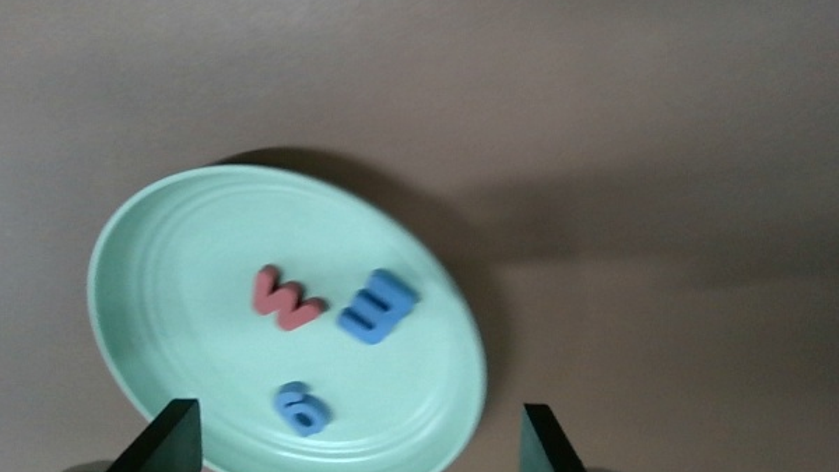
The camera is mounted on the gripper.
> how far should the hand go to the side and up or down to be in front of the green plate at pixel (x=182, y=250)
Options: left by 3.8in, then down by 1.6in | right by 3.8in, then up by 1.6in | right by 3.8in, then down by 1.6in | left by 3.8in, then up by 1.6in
left by 3.8in, then up by 1.6in
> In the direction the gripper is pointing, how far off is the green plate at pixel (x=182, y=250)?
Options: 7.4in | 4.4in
4.4in
